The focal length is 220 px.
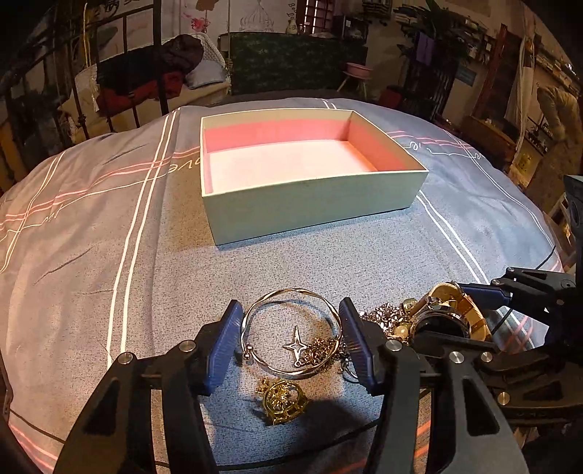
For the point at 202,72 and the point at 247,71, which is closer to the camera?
the point at 202,72

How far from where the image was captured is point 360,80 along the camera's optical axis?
7.316 feet

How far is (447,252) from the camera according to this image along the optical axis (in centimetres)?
18.1

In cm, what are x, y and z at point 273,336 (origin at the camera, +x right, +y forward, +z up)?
(-1.1, 12.6, -5.4)

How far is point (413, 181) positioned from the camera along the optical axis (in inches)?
7.22

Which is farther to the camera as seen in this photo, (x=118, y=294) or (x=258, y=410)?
(x=118, y=294)

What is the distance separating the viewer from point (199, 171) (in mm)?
231

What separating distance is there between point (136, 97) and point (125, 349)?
4.814 feet

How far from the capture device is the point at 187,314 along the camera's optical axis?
13.0 centimetres

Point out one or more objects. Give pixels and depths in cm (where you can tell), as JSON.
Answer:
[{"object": "gold openwork charm", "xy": [282, 401], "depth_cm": 9.4}, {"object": "gold watch", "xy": [451, 295], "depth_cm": 13.0}, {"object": "black cable", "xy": [329, 445]}, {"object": "grey striped bedsheet", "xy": [109, 226], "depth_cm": 18.0}, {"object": "thin gold bangle", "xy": [292, 291]}, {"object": "chain", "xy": [297, 344]}]

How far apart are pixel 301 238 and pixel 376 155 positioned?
16.1 cm

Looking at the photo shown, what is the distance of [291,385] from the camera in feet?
0.33

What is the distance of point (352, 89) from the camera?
2.40m

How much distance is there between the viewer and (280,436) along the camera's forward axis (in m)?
0.09

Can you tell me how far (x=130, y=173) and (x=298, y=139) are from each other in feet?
0.78

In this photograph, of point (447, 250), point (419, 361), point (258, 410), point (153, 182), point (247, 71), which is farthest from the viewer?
point (247, 71)

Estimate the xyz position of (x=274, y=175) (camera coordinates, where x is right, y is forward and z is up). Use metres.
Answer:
(-0.018, 0.227, 0.073)

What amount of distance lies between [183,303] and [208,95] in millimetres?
1451
